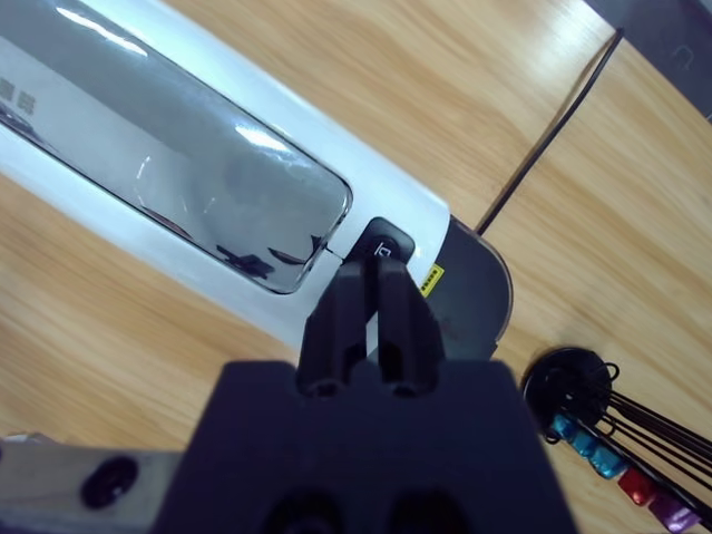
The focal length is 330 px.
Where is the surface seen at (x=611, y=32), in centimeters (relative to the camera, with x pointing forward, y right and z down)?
(34.9, 27.3, -25.1)

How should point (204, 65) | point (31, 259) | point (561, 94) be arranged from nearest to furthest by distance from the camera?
point (204, 65)
point (31, 259)
point (561, 94)

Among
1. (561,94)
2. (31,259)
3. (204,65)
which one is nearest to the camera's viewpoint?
(204,65)

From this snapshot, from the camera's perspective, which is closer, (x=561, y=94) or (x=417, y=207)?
(x=417, y=207)

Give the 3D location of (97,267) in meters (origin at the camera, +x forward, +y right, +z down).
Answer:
(0.325, -0.250, 0.000)

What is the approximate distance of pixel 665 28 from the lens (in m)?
1.127

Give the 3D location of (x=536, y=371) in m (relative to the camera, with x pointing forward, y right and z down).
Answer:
(0.363, 0.204, 0.118)

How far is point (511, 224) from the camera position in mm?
356

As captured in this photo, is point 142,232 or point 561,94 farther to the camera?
point 561,94

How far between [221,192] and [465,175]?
28.9cm

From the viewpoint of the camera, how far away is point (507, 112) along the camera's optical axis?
13.66 inches

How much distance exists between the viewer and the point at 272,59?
327mm

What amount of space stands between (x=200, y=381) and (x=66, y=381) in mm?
131

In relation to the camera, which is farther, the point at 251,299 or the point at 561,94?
the point at 561,94

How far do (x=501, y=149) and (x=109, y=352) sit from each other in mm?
450

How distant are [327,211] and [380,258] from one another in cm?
2.7

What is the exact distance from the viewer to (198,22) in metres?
0.319

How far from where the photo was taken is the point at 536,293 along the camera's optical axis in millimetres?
364

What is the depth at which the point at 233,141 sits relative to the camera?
118 mm

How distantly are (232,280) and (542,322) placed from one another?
0.357 metres

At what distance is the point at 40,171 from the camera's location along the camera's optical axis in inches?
4.73

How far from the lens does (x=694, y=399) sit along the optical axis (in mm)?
391

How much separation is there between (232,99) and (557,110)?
0.361m
